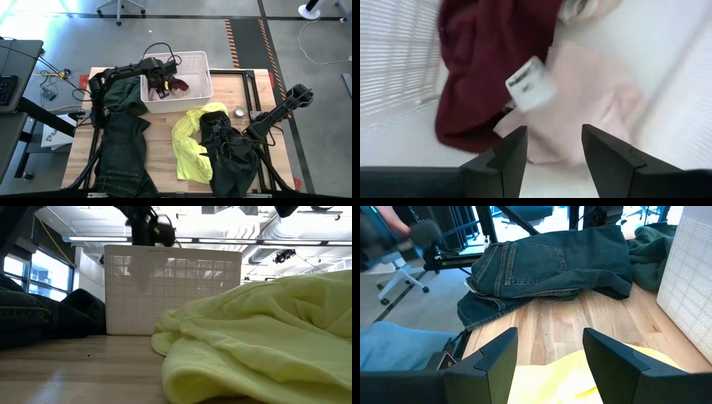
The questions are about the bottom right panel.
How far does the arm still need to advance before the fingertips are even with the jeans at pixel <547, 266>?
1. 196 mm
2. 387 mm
2
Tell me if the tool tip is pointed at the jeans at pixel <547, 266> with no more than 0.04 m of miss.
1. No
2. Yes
2
